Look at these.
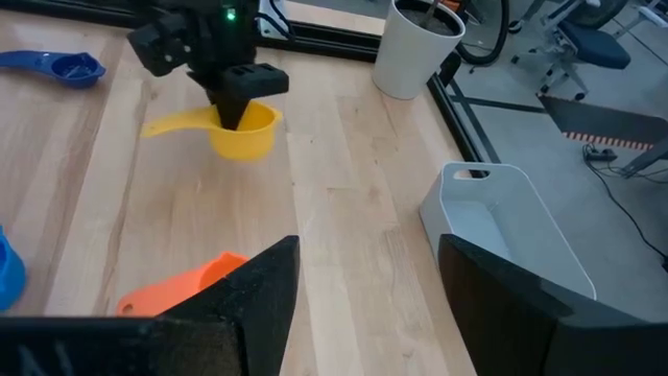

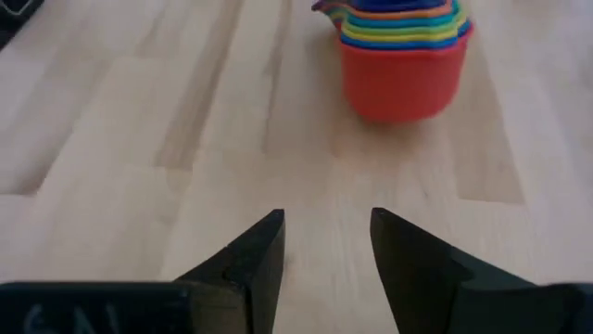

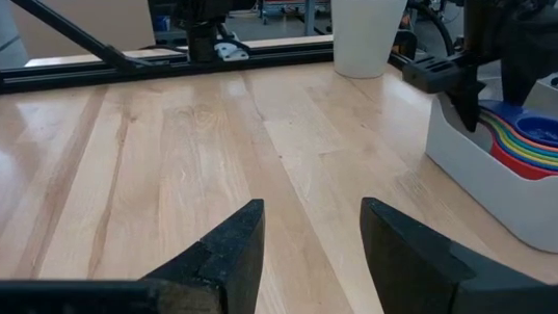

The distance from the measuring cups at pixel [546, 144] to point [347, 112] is 255 mm.
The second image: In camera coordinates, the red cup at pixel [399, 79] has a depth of 186 mm.
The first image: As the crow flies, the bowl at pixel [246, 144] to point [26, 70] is 317 mm.
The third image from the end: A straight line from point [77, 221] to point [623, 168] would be 3054 mm long.
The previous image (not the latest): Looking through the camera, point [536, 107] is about 253 mm away.
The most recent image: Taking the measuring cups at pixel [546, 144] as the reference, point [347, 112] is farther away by 208 mm.
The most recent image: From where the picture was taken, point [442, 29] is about 3038 mm away.
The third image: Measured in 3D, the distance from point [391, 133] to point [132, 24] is 1909 mm.
